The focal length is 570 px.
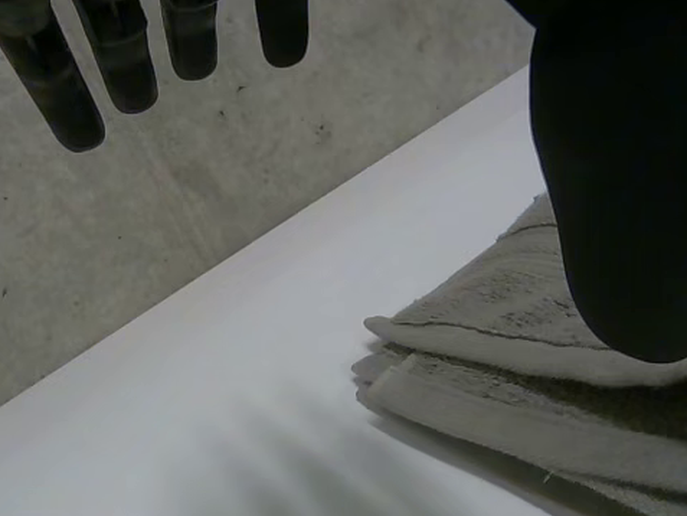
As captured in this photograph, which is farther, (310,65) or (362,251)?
(310,65)

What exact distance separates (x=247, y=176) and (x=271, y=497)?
0.487 metres

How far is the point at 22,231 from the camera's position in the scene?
56.5 centimetres

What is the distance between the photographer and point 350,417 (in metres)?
0.288

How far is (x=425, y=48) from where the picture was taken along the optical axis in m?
0.815

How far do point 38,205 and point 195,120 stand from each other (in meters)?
0.198

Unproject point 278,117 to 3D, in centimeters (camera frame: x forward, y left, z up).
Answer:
(70.6, 8.2, 17.5)

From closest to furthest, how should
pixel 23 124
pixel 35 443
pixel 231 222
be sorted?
1. pixel 35 443
2. pixel 23 124
3. pixel 231 222

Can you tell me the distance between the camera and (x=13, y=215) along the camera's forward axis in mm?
560

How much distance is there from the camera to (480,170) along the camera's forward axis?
541 millimetres

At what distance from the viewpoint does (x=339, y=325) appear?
38.5 cm

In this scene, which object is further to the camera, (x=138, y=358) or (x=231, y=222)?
(x=231, y=222)

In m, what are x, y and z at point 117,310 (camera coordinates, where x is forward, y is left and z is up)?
(0.621, 0.257, -0.060)

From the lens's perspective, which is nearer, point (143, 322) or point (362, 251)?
point (362, 251)

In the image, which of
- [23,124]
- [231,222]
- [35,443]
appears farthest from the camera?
[231,222]

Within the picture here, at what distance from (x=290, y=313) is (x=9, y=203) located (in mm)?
339

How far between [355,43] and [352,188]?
200mm

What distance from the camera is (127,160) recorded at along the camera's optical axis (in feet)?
2.019

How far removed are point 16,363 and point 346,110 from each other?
0.502 meters

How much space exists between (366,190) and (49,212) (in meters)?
0.349

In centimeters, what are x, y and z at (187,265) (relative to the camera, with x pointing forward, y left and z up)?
(66.1, 18.6, -0.9)

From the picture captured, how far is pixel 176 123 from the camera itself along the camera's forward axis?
0.640 m

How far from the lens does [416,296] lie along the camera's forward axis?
370 mm
